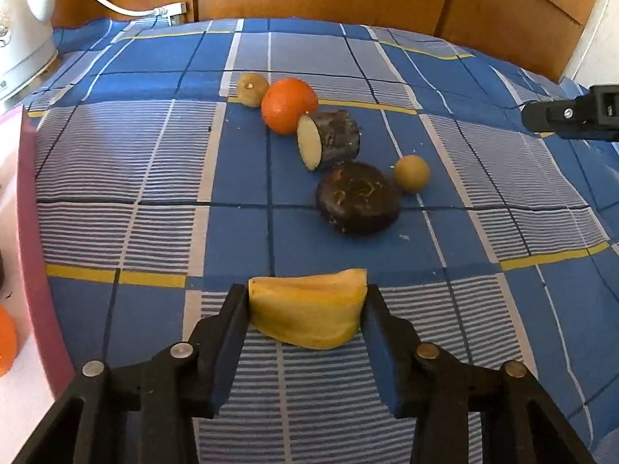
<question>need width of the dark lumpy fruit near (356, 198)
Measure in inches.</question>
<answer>Maybe 1.6 in.</answer>
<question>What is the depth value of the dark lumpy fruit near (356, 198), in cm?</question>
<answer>That's 15.2 cm.</answer>
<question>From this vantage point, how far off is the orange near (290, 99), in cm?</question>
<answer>Close to 18.8 cm.</answer>
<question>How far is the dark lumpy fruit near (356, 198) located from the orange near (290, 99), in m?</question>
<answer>Roughly 0.083 m in a straight line.</answer>
